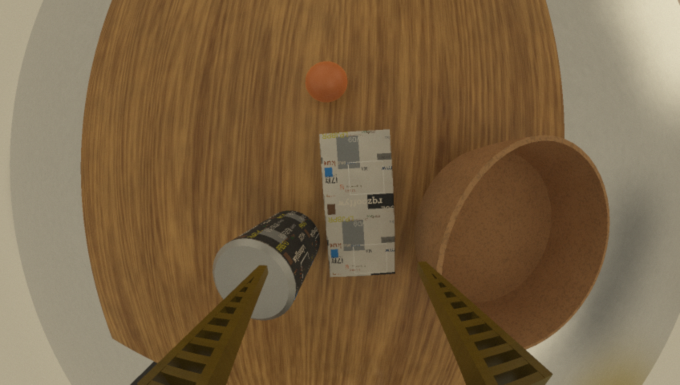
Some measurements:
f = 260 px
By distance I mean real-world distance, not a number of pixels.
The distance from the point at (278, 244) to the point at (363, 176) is 108 mm.
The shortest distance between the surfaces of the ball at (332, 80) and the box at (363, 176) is 34 mm.
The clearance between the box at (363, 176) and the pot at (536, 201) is 24 mm.
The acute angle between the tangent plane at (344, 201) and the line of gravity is 90°.
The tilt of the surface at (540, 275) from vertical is 4°.
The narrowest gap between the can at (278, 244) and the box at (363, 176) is 11 mm.
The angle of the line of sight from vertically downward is 7°.
